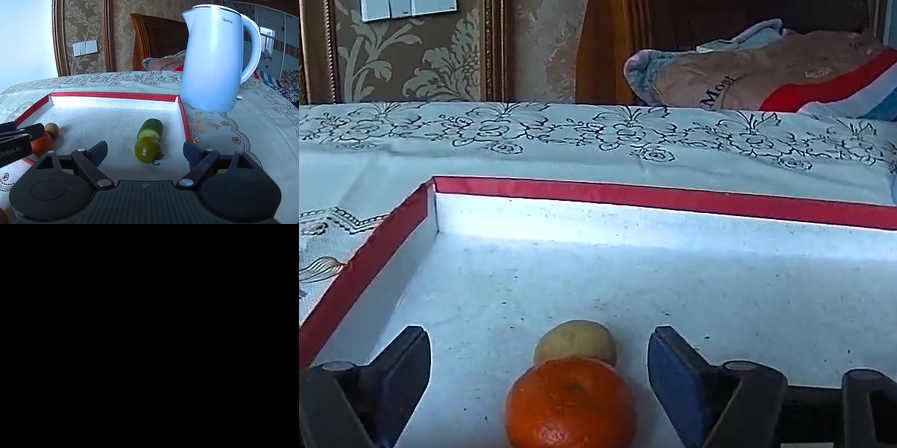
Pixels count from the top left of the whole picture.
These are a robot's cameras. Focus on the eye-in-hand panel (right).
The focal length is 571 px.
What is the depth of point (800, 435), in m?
0.088
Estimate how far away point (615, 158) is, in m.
0.445
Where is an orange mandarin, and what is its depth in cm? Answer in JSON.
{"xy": [570, 416], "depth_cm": 16.7}
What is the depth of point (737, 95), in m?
0.973
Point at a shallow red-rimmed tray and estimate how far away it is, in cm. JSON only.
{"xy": [683, 201], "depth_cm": 30.7}
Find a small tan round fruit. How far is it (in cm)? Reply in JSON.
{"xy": [574, 341], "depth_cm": 20.5}
